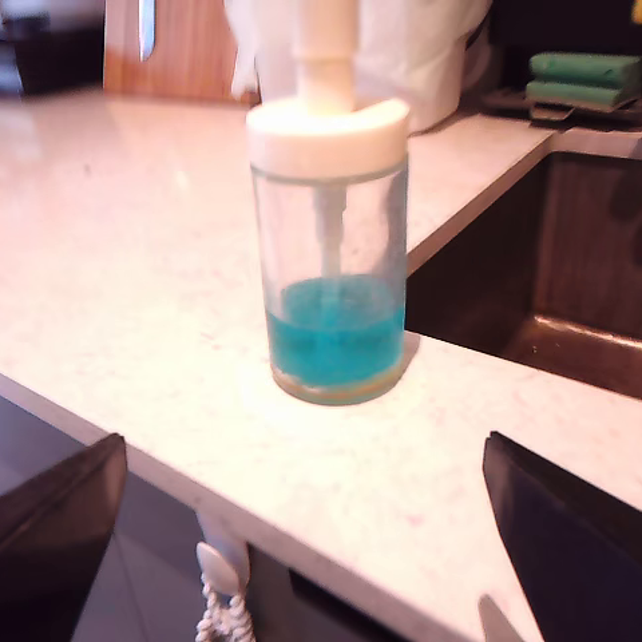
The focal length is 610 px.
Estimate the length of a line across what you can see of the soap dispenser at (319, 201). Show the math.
Physical size ≈ 5.7 cm
Opposite edges: (256, 201), (405, 201)
Size in pixels = 405 − 256 = 149 px
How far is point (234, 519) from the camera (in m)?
0.22
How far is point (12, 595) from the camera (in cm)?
8.9
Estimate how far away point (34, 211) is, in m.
0.51
